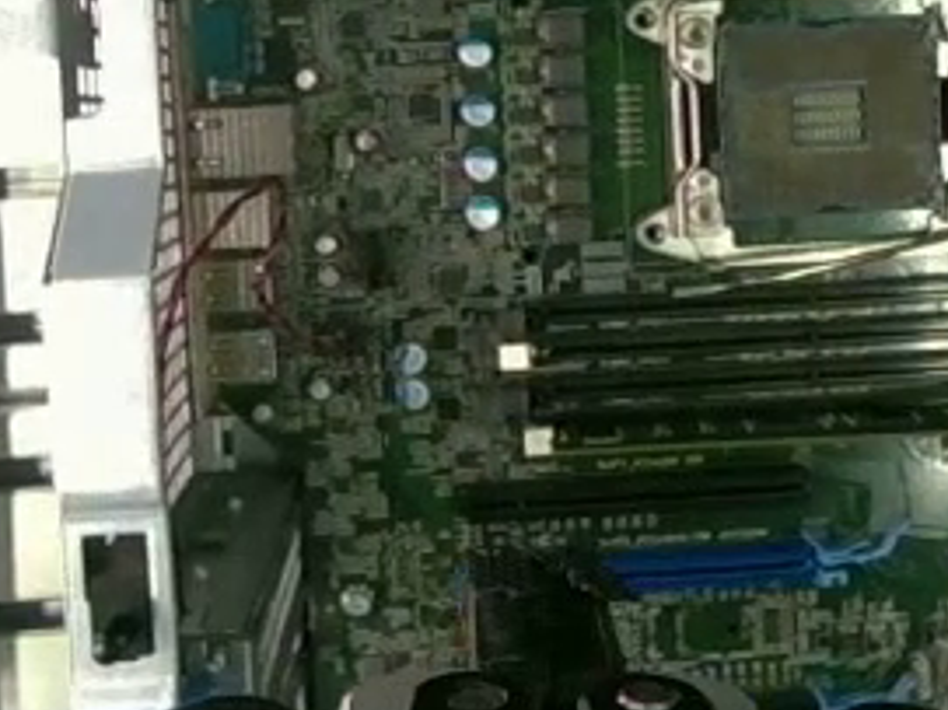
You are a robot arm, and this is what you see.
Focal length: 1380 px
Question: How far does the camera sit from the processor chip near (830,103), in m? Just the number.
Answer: 0.359

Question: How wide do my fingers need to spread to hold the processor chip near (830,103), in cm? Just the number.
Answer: 5.8

